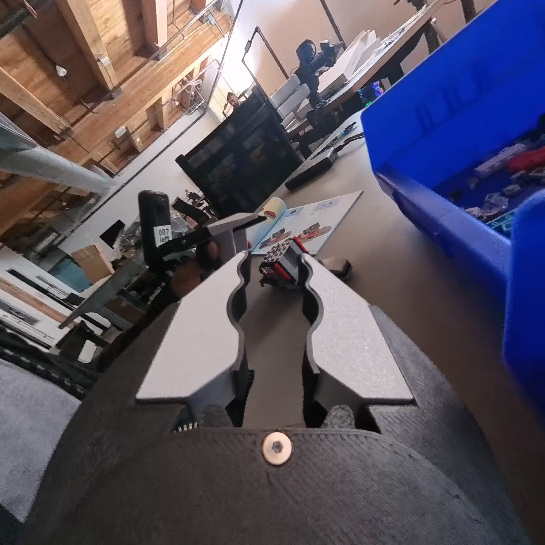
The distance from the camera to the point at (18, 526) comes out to 14.7 centimeters.
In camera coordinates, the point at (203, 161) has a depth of 100.3 centimeters.
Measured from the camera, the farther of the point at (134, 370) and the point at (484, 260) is the point at (484, 260).
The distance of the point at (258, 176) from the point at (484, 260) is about 113.1 centimeters.
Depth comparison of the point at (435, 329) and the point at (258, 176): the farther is the point at (258, 176).
